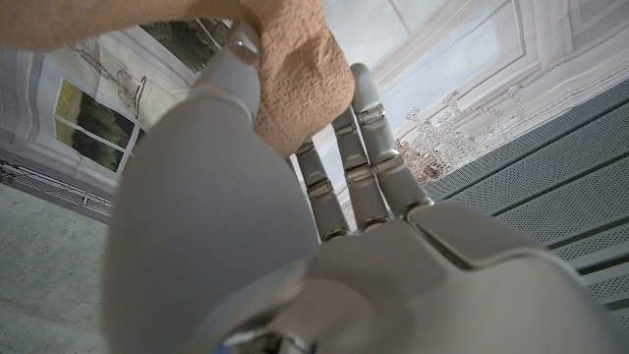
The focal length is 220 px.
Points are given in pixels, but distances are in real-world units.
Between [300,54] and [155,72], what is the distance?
380mm

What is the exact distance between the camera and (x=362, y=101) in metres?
0.121

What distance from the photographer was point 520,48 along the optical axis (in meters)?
0.296

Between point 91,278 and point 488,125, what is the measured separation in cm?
103.2

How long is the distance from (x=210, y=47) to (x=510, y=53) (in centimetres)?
42.1

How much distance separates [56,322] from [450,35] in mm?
981

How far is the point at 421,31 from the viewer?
0.884 feet

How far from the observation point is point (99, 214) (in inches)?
23.57

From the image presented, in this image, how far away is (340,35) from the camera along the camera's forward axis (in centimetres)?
26.9

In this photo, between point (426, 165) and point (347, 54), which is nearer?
point (347, 54)

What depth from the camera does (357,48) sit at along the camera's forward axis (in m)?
0.280

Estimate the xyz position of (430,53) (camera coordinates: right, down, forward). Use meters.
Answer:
(0.161, -0.157, 0.291)

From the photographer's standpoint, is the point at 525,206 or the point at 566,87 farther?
the point at 525,206

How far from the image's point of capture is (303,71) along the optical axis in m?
0.106

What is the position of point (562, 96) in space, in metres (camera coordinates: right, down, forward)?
(0.402, -0.125, 0.349)

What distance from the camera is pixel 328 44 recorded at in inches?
4.12

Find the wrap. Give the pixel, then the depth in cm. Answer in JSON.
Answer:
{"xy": [294, 73], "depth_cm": 10.6}
